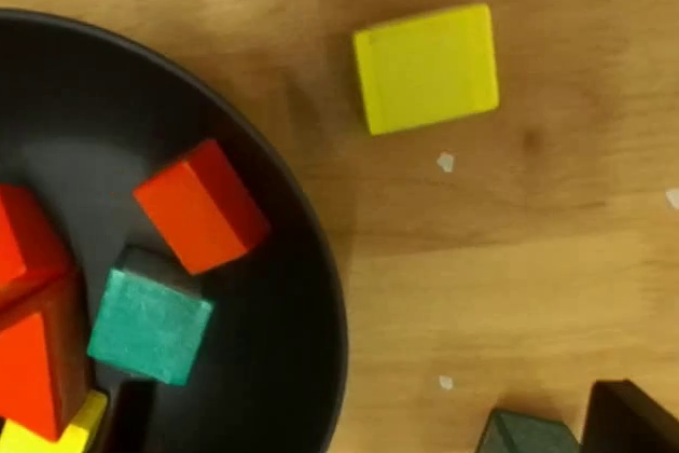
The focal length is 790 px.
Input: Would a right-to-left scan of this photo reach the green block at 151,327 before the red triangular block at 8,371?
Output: yes
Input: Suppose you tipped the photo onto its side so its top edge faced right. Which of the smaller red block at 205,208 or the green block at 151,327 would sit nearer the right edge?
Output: the smaller red block
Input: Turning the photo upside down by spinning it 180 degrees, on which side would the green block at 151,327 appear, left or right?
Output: right
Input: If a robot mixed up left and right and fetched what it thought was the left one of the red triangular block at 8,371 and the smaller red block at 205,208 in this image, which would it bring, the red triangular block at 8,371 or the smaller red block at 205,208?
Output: the smaller red block
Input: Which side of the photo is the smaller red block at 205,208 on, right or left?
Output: left
